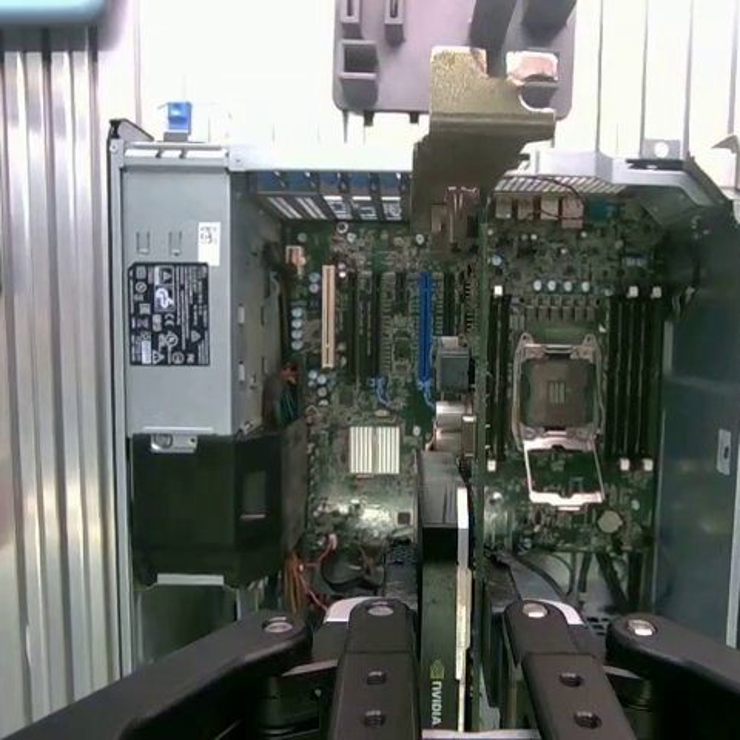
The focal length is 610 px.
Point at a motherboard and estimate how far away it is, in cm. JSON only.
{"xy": [384, 322], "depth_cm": 52.1}
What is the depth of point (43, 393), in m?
0.545
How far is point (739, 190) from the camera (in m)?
0.372
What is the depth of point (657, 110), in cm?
53.0
